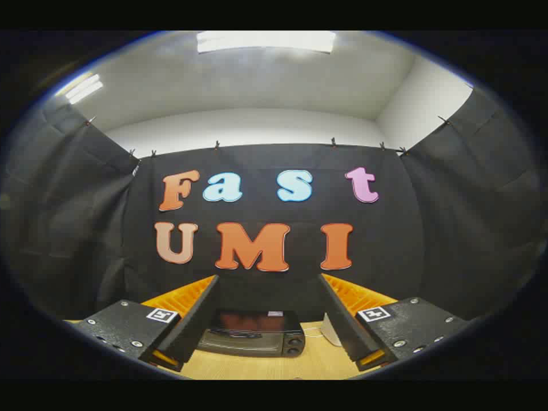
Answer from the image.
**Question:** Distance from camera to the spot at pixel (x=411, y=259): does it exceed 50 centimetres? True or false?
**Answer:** true

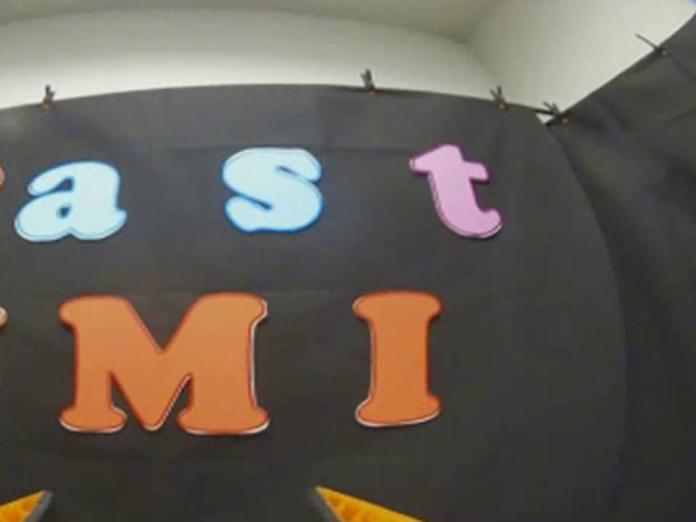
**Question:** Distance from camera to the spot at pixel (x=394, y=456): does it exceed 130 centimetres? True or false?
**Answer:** false

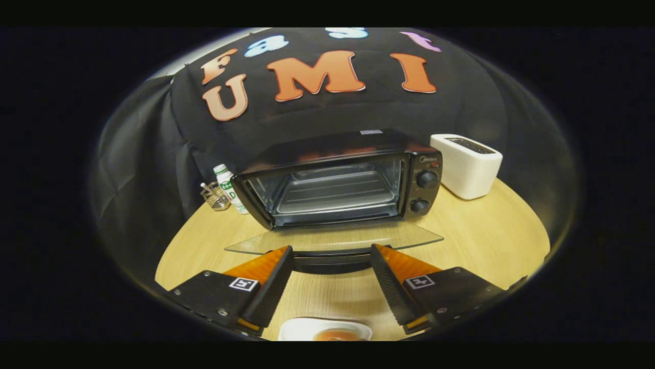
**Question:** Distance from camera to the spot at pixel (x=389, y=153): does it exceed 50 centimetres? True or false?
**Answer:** false

